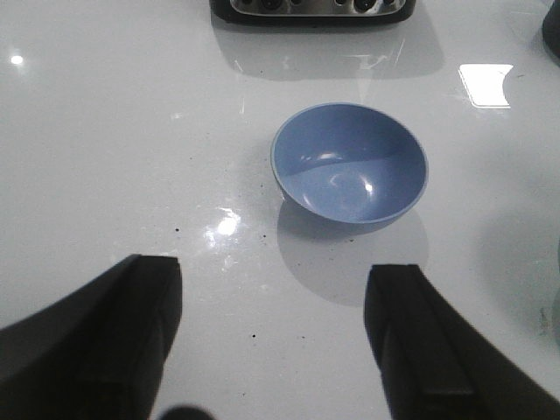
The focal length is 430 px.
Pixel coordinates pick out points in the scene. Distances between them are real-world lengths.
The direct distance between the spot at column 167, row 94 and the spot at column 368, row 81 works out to 23.6 centimetres.
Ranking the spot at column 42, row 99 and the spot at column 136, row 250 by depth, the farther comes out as the spot at column 42, row 99.
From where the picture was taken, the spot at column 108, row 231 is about 38.0 centimetres away.
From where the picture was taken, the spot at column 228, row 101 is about 48.5 centimetres away.
